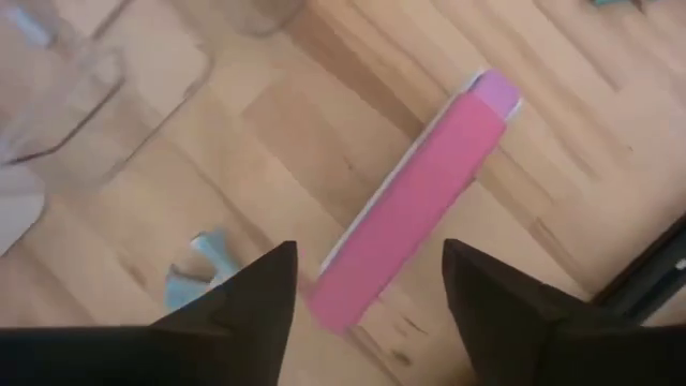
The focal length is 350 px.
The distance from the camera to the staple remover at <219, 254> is 24.6 cm.
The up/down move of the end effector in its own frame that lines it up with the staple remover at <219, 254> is 7.0 cm down.
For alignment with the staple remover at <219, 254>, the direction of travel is left.
